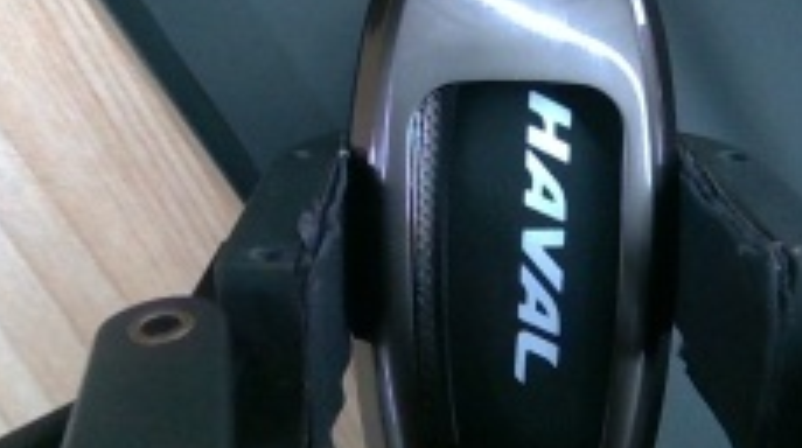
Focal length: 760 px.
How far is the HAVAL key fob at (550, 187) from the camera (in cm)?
9.0
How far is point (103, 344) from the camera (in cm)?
6.6
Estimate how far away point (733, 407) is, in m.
0.079
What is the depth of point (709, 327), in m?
0.084
